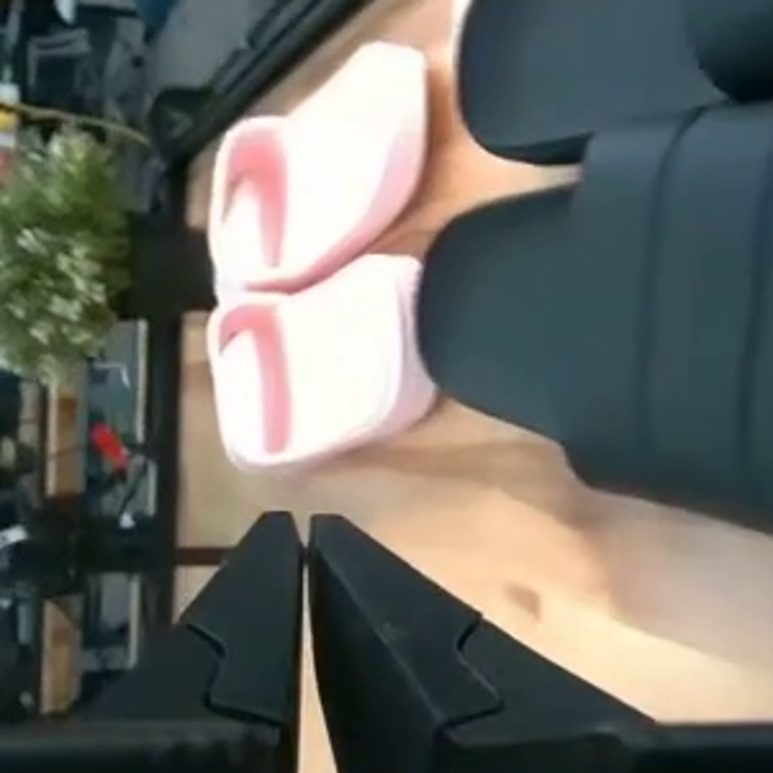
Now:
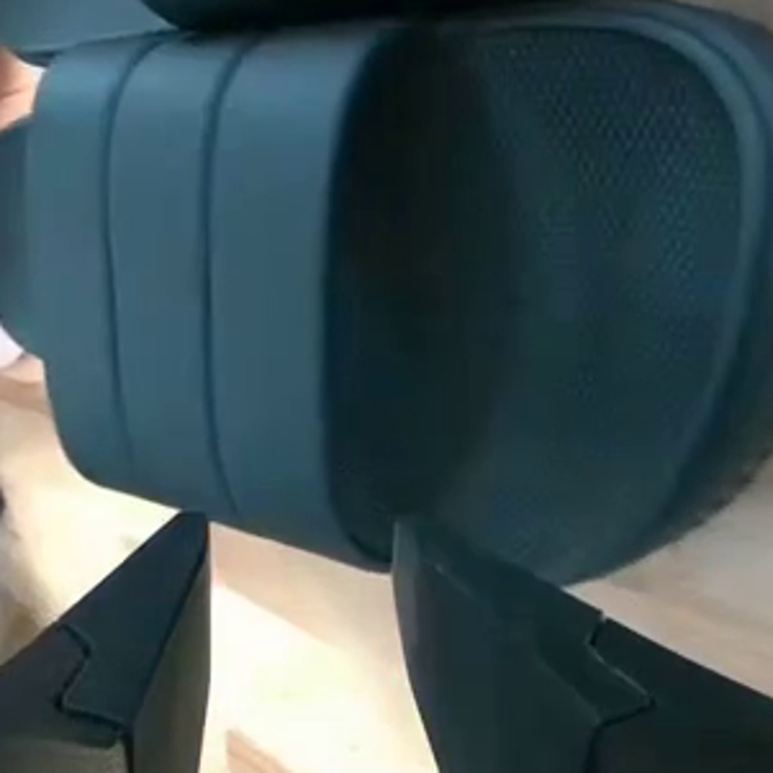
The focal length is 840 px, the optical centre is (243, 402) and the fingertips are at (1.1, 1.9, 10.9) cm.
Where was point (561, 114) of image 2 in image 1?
out of view
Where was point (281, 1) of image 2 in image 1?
out of view
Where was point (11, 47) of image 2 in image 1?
[485, 144]
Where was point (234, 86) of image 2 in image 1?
out of view
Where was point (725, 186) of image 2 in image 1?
out of view
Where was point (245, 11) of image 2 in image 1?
out of view
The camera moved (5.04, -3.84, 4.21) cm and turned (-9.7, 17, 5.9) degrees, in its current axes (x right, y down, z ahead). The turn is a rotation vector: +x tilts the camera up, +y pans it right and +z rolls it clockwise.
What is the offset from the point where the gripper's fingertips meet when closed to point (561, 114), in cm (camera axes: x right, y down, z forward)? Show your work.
Same point in image 1: out of view, so can't triangulate
Depth by eye ≈ 12.0 cm
Right of the camera = (x − centre x) × depth ÷ focal length = (561 − 243) × 12.0 ÷ 840 = 4.5 cm
Down from the camera = (y − centre y) × depth ÷ focal length = (114 − 402) × 12.0 ÷ 840 = -4.1 cm
Offset = (right, down, depth) − fingertips = (4.5, -4.1, 12.0) − (1.1, 1.9, 10.9) = (3.4, -6.0, 1.1) cm
Would closing now pinch that exact spot? no
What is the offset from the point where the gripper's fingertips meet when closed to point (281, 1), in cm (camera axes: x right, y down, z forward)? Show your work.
Same point in image 1: out of view, so can't triangulate
Depth by eye ≈ 12.9 cm
Right of the camera = (x − centre x) × depth ÷ focal length = (281 − 243) × 12.9 ÷ 840 = 0.6 cm
Down from the camera = (y − centre y) × depth ÷ focal length = (1 − 402) × 12.9 ÷ 840 = -6.2 cm
Offset = (right, down, depth) − fingertips = (0.6, -6.2, 12.9) − (1.1, 1.9, 10.9) = (-0.5, -8.1, 2.0) cm
Would closing now pinch that exact spot? no
